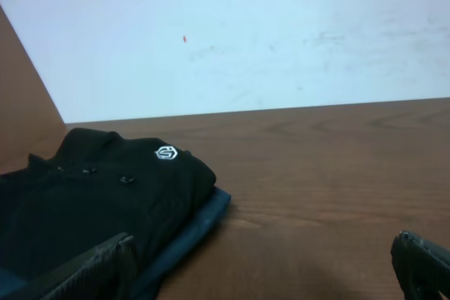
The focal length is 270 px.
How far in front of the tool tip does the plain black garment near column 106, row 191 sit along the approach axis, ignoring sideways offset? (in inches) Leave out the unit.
5
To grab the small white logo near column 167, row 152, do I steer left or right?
left
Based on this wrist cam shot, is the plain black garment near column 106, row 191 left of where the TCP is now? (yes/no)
yes
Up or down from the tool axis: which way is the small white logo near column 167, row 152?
down
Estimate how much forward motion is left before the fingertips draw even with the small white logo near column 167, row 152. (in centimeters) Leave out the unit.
18
